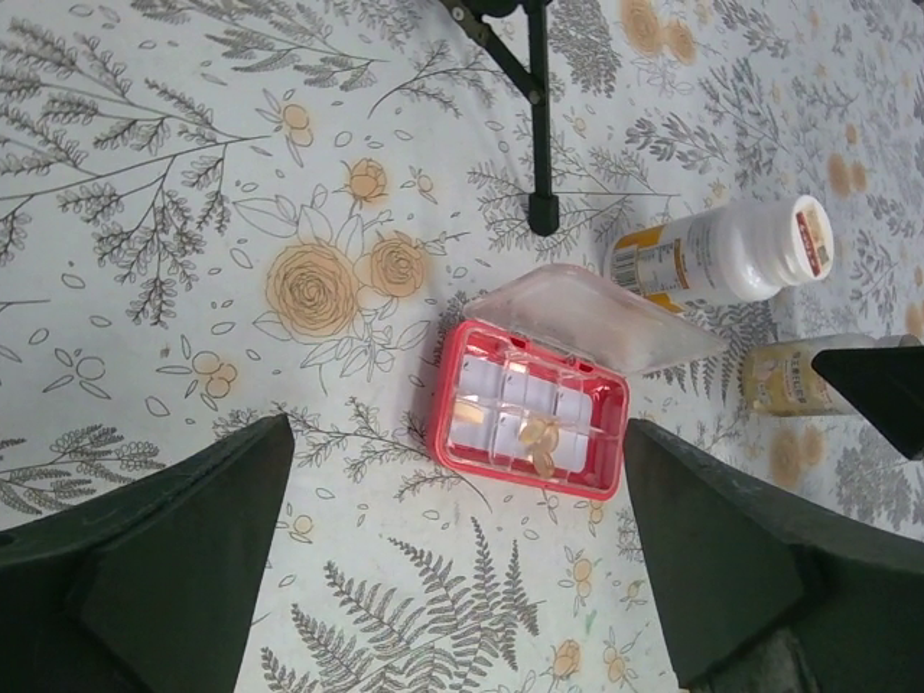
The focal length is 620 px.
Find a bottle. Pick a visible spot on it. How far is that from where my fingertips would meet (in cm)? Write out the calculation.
Where the fingertips would meet: pixel (454, 431), depth ≈ 14.9 cm
Bottle: pixel (747, 249), depth ≈ 28.2 cm
Forward = object depth − fingertip depth = 28.2 − 14.9 = 13.3 cm
Right of the fingertips ≈ 13.2 cm
Down from the fingertips ≈ -6.6 cm
Distance = √(forward² + right² + down²) = √(13.3² + 13.2² + (-6.6)²) = 19.9 cm
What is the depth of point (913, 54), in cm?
66.7
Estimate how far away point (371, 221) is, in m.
0.270
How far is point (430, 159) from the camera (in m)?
0.291
